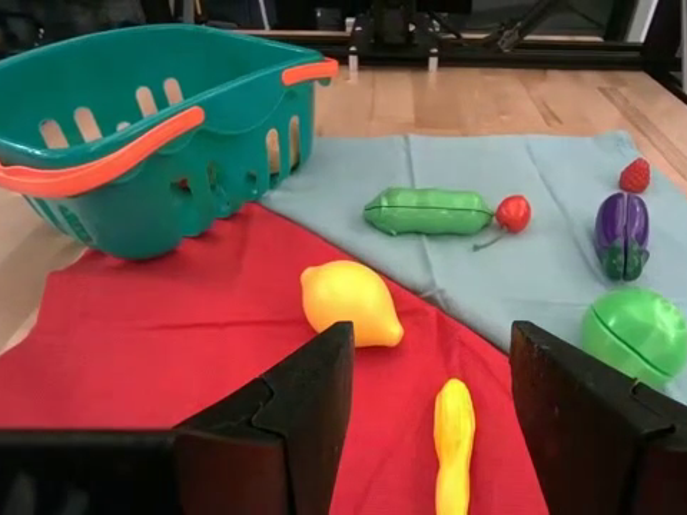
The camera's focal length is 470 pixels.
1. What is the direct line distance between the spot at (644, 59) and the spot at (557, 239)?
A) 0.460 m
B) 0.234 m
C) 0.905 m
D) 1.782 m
A)
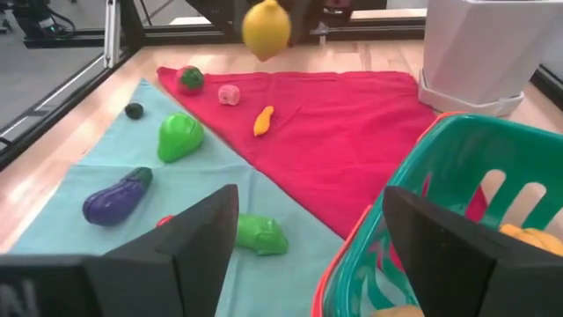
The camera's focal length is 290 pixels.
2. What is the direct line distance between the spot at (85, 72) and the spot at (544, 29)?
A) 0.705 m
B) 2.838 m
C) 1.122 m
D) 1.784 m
A)
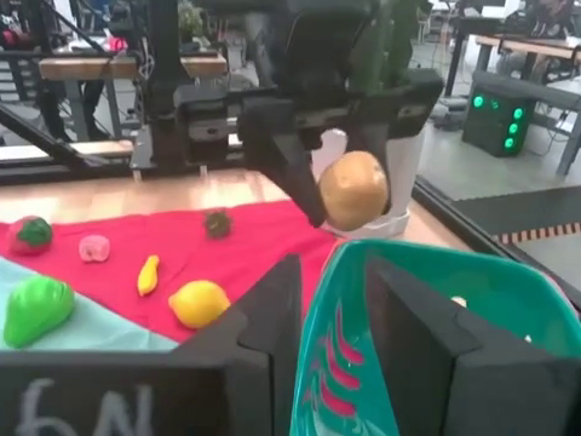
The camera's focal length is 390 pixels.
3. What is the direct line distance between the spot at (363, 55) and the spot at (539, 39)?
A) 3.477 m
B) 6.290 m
A)
